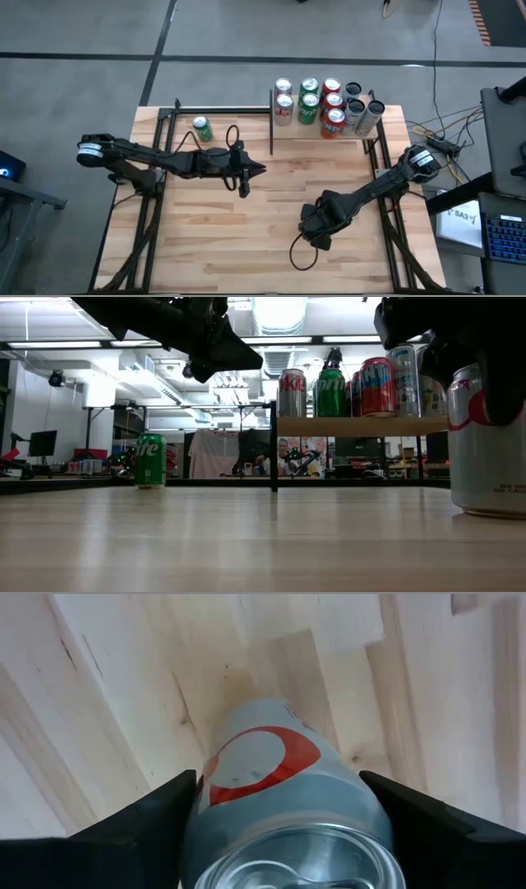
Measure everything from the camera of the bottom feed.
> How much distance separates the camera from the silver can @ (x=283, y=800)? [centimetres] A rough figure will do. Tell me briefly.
The silver can @ (x=283, y=800) sits 7 centimeters from the camera.
